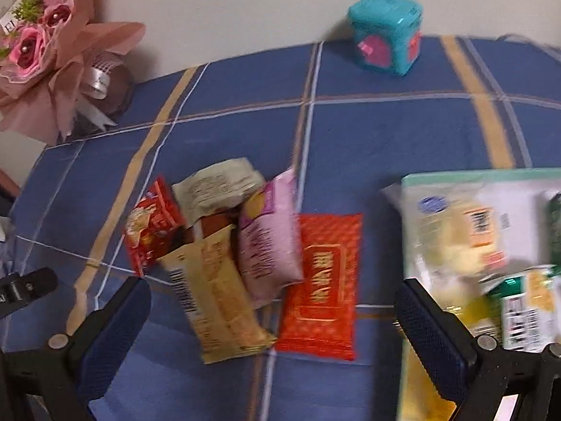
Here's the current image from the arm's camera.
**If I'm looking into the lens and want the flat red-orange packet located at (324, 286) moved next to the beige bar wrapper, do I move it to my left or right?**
right

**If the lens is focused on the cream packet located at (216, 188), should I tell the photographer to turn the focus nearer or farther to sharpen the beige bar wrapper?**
nearer

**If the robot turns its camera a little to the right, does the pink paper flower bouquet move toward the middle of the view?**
no

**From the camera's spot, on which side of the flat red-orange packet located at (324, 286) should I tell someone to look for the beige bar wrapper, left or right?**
left

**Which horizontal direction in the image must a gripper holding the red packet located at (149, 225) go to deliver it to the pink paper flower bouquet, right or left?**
left

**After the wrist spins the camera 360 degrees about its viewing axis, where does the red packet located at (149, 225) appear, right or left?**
left

